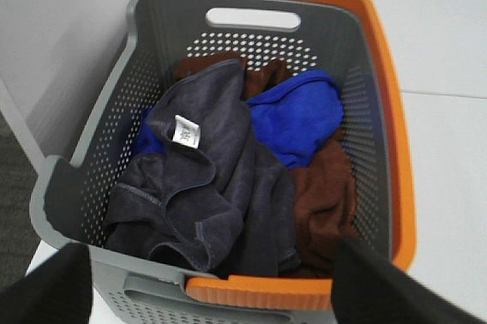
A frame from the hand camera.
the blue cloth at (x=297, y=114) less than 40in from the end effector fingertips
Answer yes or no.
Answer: yes
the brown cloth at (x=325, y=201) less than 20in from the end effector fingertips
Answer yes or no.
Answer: yes
